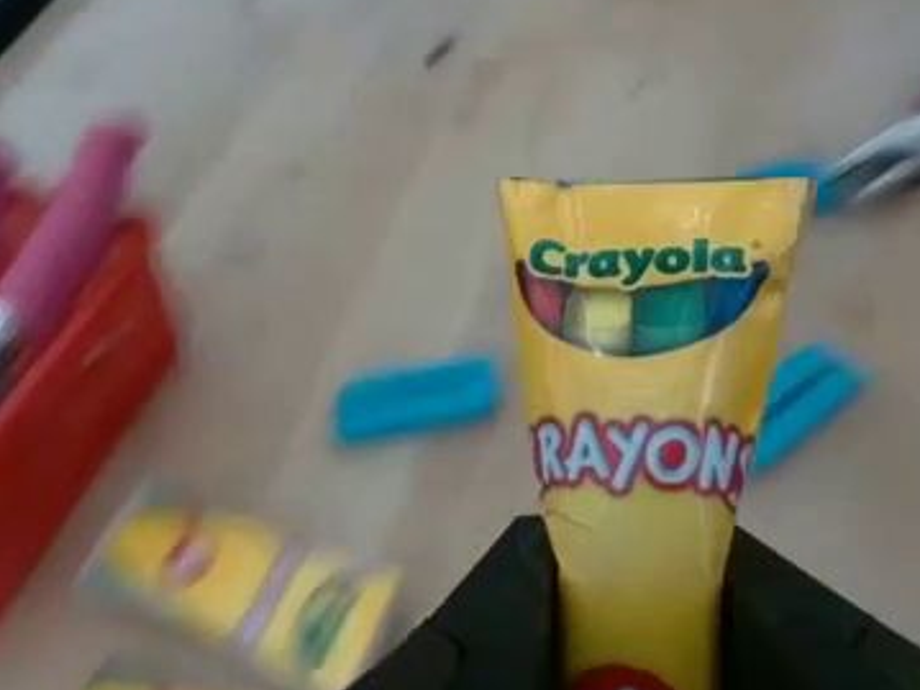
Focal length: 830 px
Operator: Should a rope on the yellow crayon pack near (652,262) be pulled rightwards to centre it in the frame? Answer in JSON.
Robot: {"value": "no"}
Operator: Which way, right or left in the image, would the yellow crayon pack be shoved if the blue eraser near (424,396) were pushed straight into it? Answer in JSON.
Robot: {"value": "right"}
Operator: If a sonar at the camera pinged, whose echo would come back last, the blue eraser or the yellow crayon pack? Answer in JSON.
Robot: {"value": "the blue eraser"}
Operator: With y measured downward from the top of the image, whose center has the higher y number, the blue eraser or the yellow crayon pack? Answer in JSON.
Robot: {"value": "the blue eraser"}
